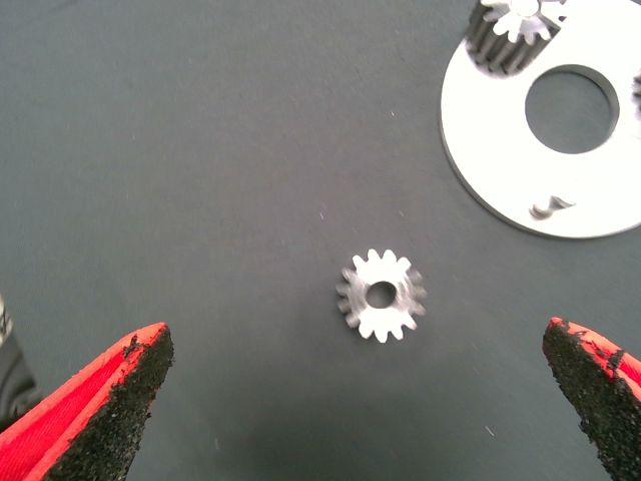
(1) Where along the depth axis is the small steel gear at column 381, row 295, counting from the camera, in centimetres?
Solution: approximately 20 cm
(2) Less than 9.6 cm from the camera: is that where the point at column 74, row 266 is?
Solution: no
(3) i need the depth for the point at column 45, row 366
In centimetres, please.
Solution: approximately 21 cm
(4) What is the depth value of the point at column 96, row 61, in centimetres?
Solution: approximately 22 cm
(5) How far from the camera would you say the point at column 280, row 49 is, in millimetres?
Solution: approximately 218 mm
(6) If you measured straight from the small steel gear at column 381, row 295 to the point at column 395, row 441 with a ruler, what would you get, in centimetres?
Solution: approximately 7 cm
